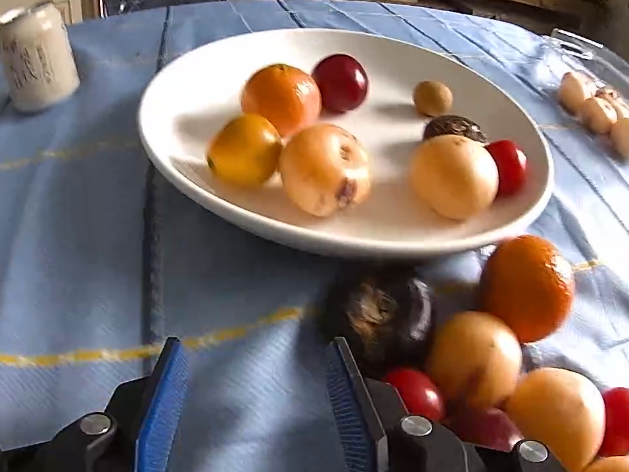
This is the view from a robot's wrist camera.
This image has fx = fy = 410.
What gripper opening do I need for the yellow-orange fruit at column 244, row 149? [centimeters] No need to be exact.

3 cm

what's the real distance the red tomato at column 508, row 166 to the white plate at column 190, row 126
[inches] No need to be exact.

8 in

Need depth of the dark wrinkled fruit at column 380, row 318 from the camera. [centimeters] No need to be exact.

15 cm

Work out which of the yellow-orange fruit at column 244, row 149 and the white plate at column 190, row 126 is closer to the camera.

The yellow-orange fruit

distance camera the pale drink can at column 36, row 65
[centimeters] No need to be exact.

27 cm

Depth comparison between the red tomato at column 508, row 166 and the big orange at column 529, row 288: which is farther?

The red tomato

